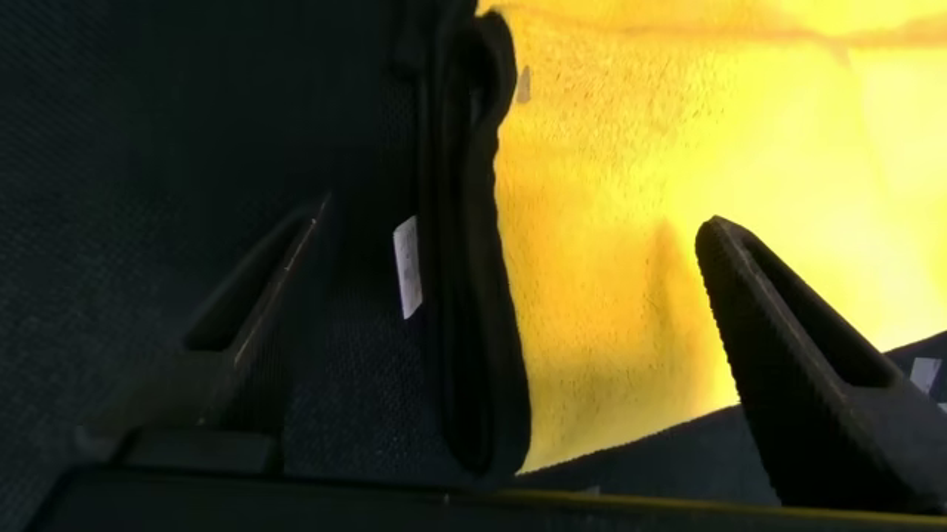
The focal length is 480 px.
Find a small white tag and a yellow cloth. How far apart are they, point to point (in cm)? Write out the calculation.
Small white tag: at (406, 234), depth ≈ 12.9 cm
Yellow cloth: at (750, 111), depth ≈ 14.6 cm
Difference across the image ≈ 11.1 cm
Depth difference = 14.6 - 12.9 = 1.7 cm
Total distance = √(difference across the image² + depth difference²) = √(11.1² + 1.7²) = 11.2 cm
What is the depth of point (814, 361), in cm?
7.4
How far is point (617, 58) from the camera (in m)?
0.131
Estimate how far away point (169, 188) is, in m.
0.108
